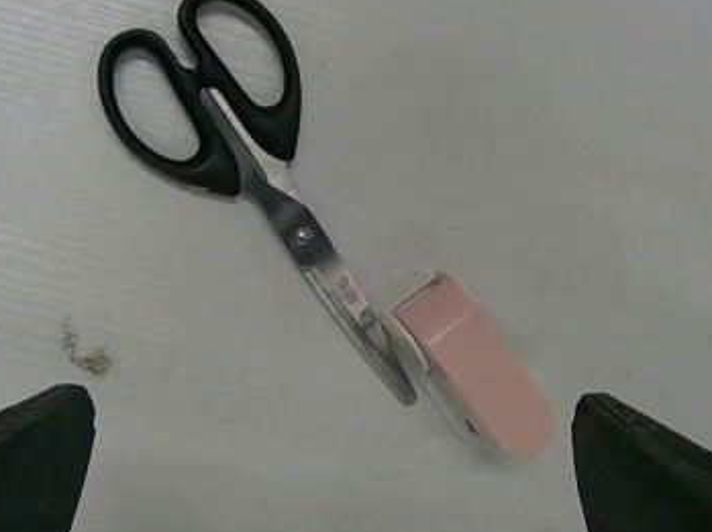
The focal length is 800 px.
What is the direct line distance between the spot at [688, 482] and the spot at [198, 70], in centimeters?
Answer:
~20.9 cm
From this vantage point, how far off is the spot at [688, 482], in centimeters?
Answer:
~9.7 cm
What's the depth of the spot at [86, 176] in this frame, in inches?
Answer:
~10.3 in
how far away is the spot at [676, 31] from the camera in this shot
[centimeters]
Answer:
~31.1 cm
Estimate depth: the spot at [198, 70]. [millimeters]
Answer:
~262 mm
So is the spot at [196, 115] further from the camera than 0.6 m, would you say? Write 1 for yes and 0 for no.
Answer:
0
